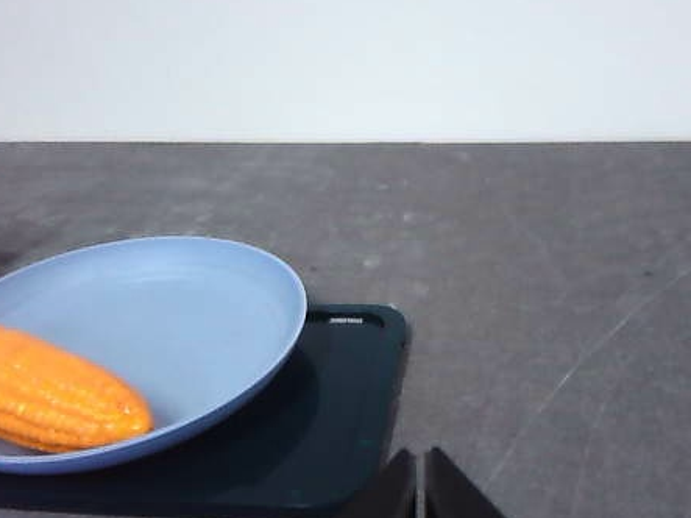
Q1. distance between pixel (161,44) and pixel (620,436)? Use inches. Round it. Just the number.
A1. 24

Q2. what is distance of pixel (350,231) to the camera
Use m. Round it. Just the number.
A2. 0.55

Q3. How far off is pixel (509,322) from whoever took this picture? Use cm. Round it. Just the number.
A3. 41

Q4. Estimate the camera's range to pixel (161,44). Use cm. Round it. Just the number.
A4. 74

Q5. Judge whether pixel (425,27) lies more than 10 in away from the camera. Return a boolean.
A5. True

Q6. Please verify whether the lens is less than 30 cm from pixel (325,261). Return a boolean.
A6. False

